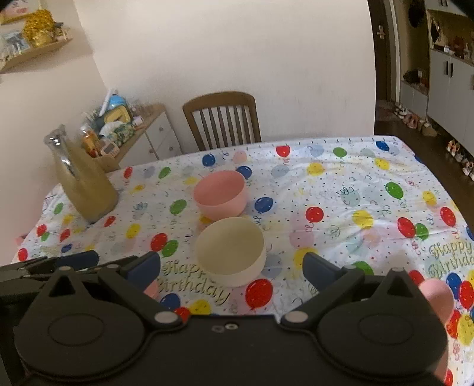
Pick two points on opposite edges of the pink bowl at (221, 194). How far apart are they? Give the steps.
Real size ≈ 11.0 cm
Edges: (194, 200), (247, 189)
Apparent size = √((247 − 194)² + (200 − 189)²) = 54 px
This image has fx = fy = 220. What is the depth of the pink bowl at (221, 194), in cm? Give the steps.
Depth = focal length × real size / apparent size = 220 × 11.0 / 54 = 44.8 cm
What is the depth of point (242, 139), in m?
1.255
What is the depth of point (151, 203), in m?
0.553
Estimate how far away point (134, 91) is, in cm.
115.9
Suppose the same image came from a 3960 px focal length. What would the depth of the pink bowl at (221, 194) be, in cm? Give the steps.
Depth = focal length × real size / apparent size = 3960 × 11.0 / 54 = 806.7 cm
